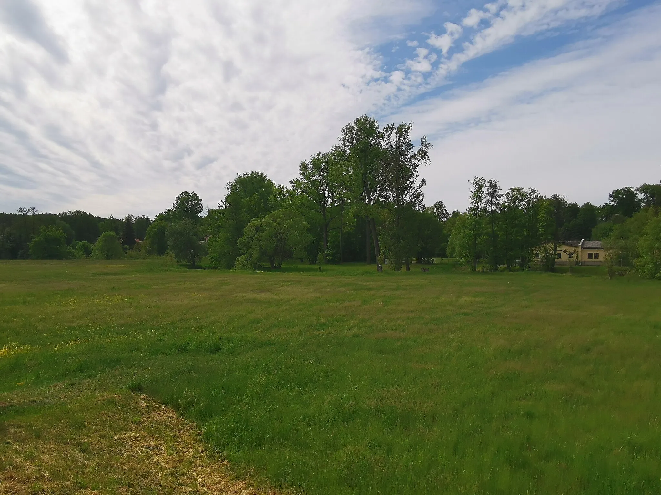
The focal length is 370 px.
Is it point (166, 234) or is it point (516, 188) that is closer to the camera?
point (516, 188)

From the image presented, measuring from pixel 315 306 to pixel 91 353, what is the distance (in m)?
11.1

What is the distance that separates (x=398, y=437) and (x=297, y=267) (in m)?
53.6

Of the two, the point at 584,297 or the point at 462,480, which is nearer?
the point at 462,480

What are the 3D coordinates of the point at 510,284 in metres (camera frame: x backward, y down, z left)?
(-32.91, 3.28, -15.84)

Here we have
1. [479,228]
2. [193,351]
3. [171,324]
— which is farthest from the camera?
[479,228]

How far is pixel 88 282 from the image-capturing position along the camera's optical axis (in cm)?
3288

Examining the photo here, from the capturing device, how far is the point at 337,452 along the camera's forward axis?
224 inches

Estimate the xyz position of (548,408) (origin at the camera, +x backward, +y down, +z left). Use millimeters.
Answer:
(-7227, 3123, -4209)

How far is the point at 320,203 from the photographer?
72.9m

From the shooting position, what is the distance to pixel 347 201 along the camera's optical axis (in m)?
64.8

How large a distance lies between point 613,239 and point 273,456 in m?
53.8

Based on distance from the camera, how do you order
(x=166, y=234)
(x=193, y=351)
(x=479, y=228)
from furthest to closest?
(x=166, y=234)
(x=479, y=228)
(x=193, y=351)

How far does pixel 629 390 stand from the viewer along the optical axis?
8125 millimetres

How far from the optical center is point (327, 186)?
233ft

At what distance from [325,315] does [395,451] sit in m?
11.8

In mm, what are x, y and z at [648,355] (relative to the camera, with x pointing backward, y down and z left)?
(-10914, 3162, -9297)

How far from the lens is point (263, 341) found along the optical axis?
12.3 meters

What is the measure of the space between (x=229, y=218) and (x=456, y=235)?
4335cm

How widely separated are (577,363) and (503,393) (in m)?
3.68

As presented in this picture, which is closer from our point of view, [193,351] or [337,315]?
[193,351]

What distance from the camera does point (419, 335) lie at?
13.7 metres

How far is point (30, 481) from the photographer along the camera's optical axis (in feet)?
14.6
